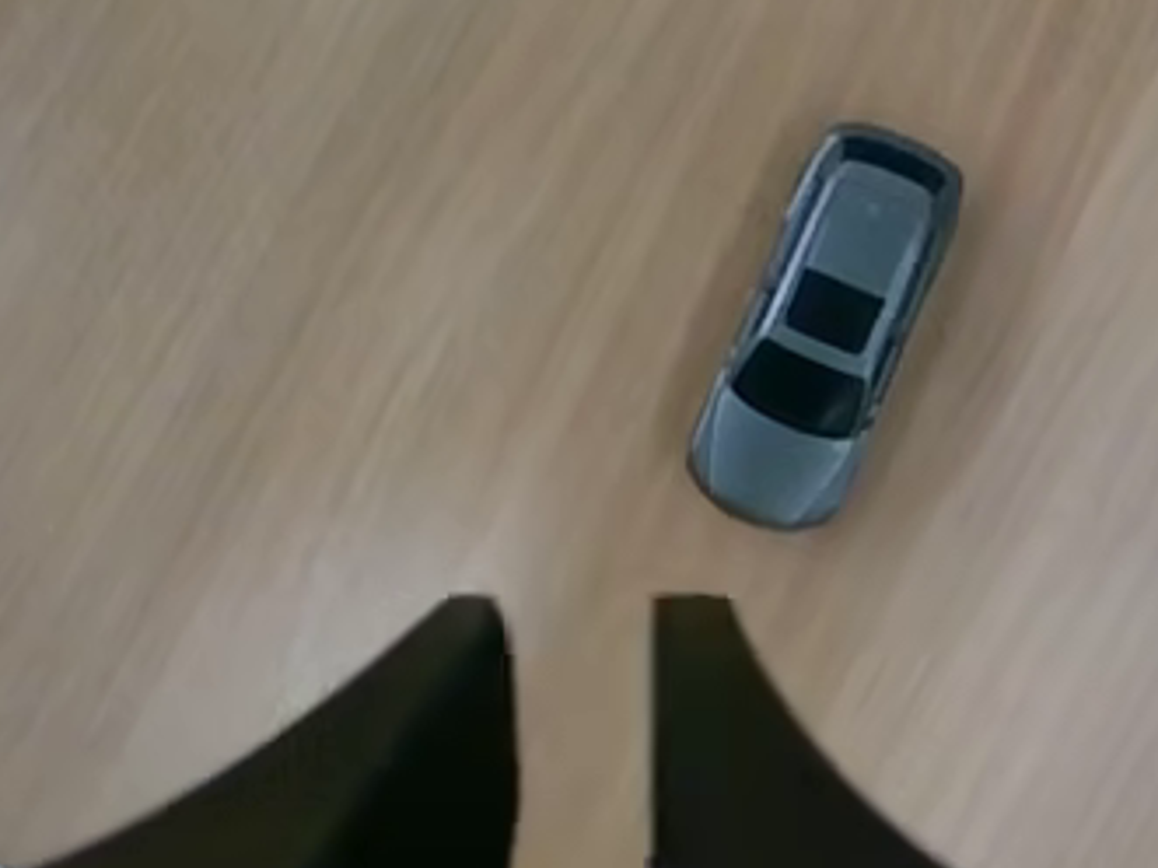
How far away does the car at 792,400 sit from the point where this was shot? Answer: That's 22.4 centimetres.
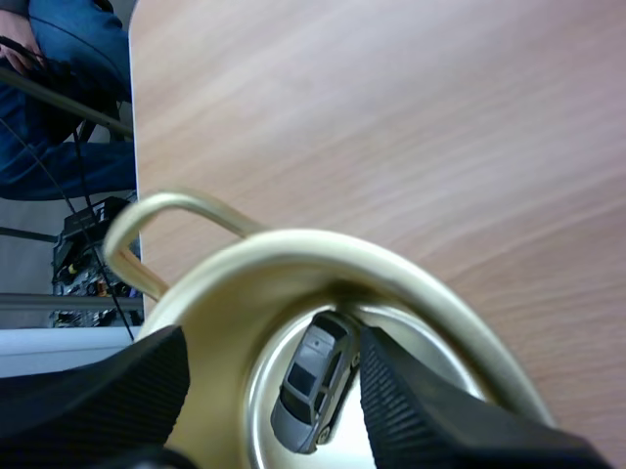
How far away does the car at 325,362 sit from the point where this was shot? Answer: That's 16.3 centimetres.
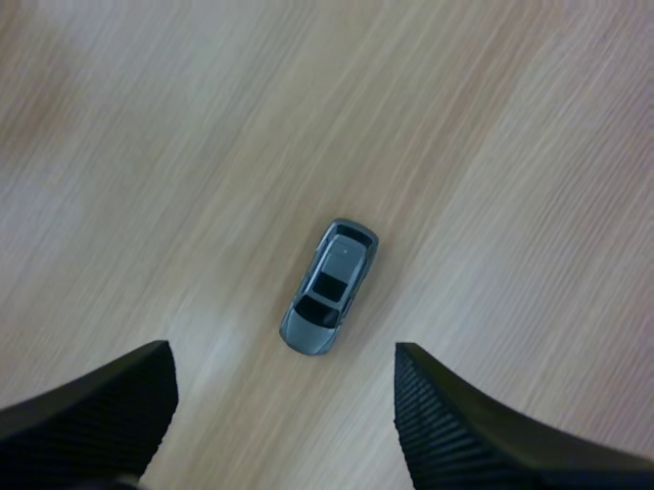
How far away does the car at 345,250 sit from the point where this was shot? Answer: That's 18.8 centimetres.
